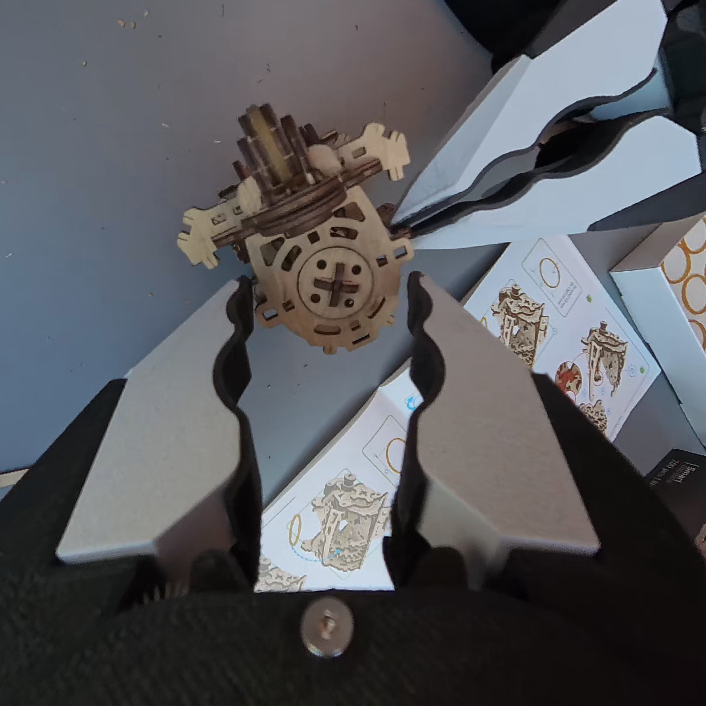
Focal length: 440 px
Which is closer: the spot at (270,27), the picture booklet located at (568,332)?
spot at (270,27)
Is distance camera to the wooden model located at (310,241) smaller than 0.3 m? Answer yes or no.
yes
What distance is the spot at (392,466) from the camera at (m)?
0.240
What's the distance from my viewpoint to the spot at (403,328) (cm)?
24.5
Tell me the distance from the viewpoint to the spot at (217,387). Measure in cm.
9.0
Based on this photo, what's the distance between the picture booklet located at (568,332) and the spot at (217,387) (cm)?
24.4
